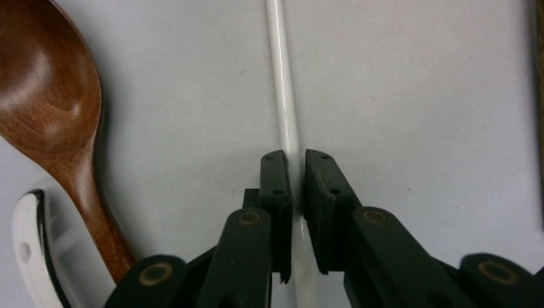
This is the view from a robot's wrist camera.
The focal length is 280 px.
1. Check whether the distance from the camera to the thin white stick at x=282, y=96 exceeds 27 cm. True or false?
False
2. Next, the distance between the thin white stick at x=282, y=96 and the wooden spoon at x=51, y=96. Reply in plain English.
My estimate is 8.2 cm.
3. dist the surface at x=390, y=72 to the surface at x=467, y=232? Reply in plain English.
Looks like 7.5 cm.
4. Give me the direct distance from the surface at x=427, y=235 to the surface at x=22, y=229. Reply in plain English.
I get 15.5 cm.
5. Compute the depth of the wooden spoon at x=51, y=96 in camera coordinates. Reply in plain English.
Close to 9.6 cm.
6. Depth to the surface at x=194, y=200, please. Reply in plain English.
Estimated at 10.9 cm.
